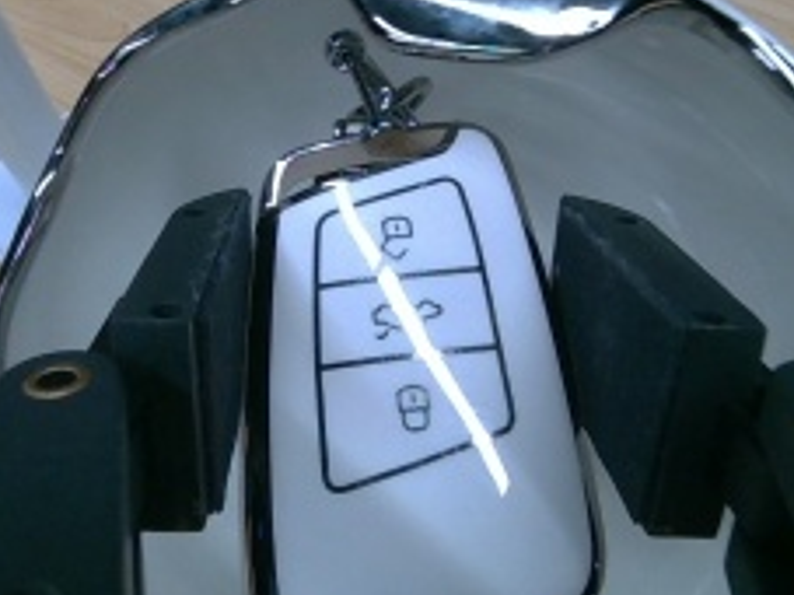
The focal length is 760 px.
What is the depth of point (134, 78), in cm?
12.6
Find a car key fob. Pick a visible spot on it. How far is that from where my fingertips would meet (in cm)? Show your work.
Where the fingertips would meet: at (401, 274), depth ≈ 11.2 cm
Car key fob: at (417, 488), depth ≈ 8.6 cm
Forward = object depth - fingertip depth = 8.6 - 11.2 = -2.6 cm
Right of the fingertips ≈ 0.0 cm
Down from the fingertips ≈ 2.3 cm
Distance = sqrt(forward^2 + right^2 + down^2) = sqrt((-2.6)^2 + 0.0^2 + 2.3^2) = 3.5 cm
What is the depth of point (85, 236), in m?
0.135
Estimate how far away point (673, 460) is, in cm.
7.6
